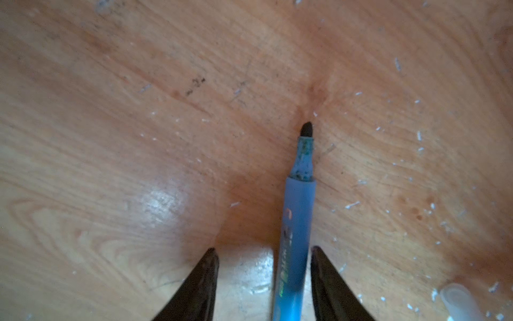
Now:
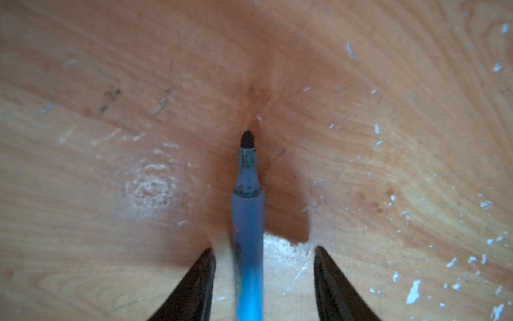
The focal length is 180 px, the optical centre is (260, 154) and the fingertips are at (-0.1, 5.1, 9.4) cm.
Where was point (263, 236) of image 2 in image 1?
[310, 225]
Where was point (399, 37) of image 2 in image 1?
[440, 57]
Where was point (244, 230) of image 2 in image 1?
[296, 214]
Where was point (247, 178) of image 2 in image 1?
[305, 163]
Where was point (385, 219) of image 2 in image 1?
[425, 227]
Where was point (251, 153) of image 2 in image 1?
[310, 141]
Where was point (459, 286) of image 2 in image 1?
out of view
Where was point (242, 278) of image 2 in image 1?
[288, 265]
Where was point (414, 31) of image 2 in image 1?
[453, 53]
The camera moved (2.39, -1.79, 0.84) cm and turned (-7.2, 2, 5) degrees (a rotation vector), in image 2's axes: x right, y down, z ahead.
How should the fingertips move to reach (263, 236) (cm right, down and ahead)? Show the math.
Same point in image 1: (310, 225)
Lens distortion: small
Without the rotation = (310, 225) rotated by (7.2, -2, -5) degrees = (306, 195)
Parallax in x = 306 − 263 = 43 px
Pixels from centre = 306 − 260 = 46 px
Depth = (focal length × move right − pixels from centre × move ahead) / parallax = (180 × 2.39 − 46 × 0.84) / 43 = (430.2 − 38.64) / 43 = 391.56 / 43 = 9.1 cm
Right of the camera ≈ 0.1 cm
Down from the camera ≈ 3.9 cm
From the fingertips = (right, down, depth) − fingertips = (0.1, 3.9, 9.1) − (-0.1, 5.1, 9.4) = (0.2, -1.2, -0.3) cm
Between the fingers? maybe
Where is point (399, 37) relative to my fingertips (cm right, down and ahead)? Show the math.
Same point in image 1: (440, 57)
Lens distortion: small
Without the rotation = (440, 57) rotated by (7.2, -2, -5) degrees = (432, 13)
Parallax in x = 432 − 399 = 33 px
Pixels from centre = 432 − 260 = 172 px
Depth = (focal length × move right − pixels from centre × move ahead) / parallax = (180 × 2.39 − 172 × 0.84) / 33 = (430.2 − 144.48) / 33 = 285.72 / 33 = 8.7 cm
Right of the camera ≈ 6.7 cm
Down from the camera ≈ -5.3 cm
From the fingertips = (right, down, depth) − fingertips = (6.7, -5.3, 8.7) − (-0.1, 5.1, 9.4) = (6.8, -10.4, -0.7) cm
Between the fingers? no
